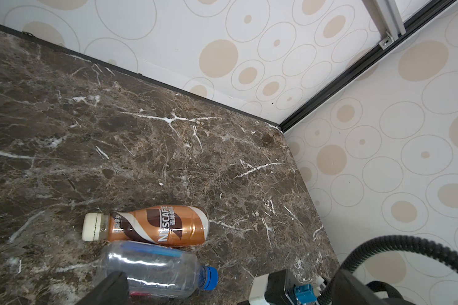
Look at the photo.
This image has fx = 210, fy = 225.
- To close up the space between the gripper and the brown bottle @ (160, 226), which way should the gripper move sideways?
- left
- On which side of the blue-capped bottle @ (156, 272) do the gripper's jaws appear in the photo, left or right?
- right
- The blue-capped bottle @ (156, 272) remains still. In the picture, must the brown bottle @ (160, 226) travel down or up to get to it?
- down
